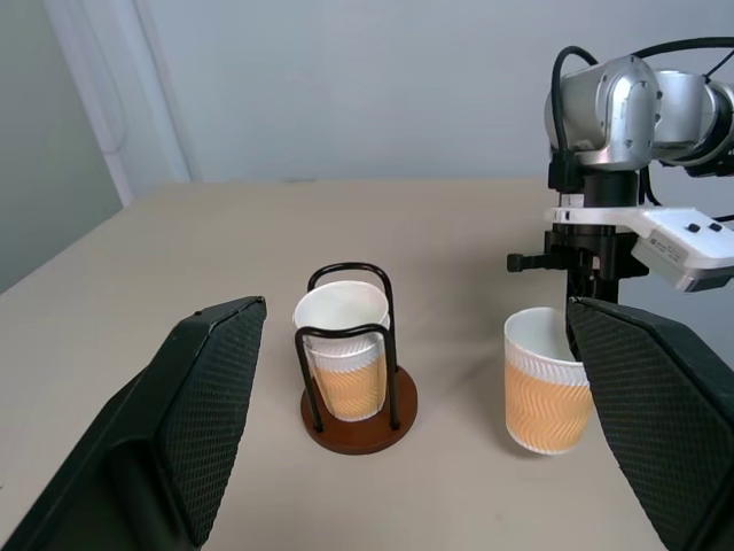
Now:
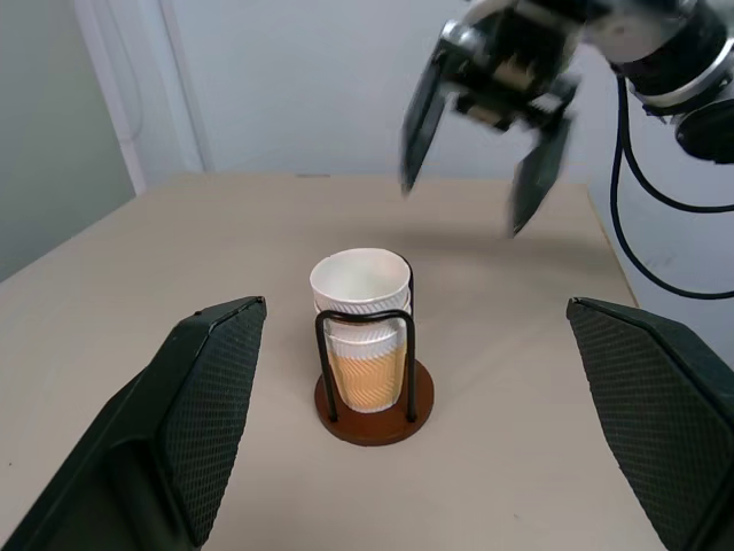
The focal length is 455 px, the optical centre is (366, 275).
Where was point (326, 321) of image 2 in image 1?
[306, 337]
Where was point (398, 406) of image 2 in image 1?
[382, 414]
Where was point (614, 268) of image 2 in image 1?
hidden
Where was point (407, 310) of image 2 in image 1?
[384, 322]
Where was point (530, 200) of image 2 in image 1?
moved
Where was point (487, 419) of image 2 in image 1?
[470, 423]
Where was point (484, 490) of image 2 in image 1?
[467, 494]
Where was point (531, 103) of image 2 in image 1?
moved
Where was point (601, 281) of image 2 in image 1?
hidden
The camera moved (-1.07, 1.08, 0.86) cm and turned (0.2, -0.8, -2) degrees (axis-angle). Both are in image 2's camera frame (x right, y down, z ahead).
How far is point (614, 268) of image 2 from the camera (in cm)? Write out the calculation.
In image 1: hidden, so can't triangulate
Estimated depth ≈ 50.2 cm
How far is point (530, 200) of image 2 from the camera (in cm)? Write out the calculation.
In image 1: it moved, so can't triangulate
Estimated depth ≈ 24.7 cm
